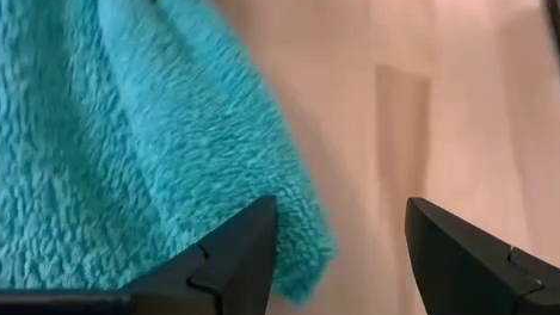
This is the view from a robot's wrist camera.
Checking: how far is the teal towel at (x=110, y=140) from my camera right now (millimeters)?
117 mm.
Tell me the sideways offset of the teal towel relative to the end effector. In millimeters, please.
Left by 72 mm.
